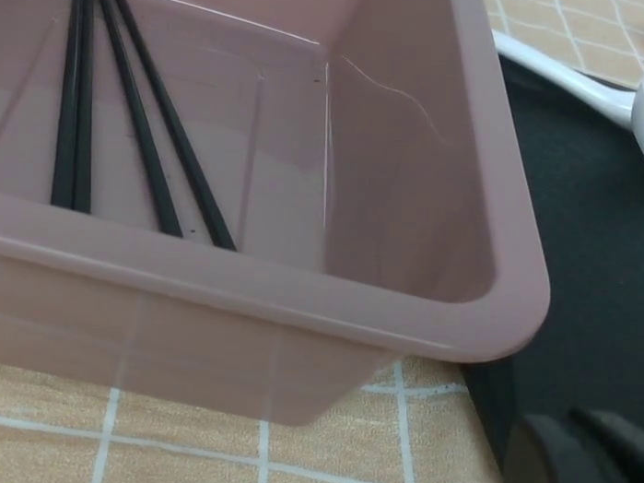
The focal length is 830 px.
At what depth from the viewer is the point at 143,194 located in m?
0.32

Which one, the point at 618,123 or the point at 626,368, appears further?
the point at 618,123

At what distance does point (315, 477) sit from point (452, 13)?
171 mm

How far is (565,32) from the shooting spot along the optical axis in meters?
0.57

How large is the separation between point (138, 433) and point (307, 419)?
5.2cm

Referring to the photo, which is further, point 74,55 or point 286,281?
point 74,55

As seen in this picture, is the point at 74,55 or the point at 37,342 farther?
the point at 74,55

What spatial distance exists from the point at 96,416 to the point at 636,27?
0.52 meters

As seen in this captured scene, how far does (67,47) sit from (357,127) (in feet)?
0.45

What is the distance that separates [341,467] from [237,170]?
144mm

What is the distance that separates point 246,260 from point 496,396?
0.486 feet

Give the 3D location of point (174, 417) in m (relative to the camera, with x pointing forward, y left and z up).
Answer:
(0.252, 0.045, -0.054)

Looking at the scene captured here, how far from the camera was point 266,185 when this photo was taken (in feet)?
1.16

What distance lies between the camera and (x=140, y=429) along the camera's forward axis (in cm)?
24.6

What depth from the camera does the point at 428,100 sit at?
0.30 m

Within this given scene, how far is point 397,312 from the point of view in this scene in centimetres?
18.7

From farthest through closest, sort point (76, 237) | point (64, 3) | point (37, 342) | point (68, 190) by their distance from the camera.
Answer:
point (64, 3) → point (68, 190) → point (37, 342) → point (76, 237)

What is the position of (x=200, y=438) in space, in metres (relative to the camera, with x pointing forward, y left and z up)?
(0.250, 0.037, -0.060)

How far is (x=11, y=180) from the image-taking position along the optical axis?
0.991 feet

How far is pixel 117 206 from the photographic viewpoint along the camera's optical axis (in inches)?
12.26

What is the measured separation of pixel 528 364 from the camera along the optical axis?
1.044 ft

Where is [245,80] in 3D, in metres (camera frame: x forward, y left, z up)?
(0.406, 0.037, 0.078)

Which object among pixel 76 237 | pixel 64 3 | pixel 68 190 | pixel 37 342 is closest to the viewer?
pixel 76 237
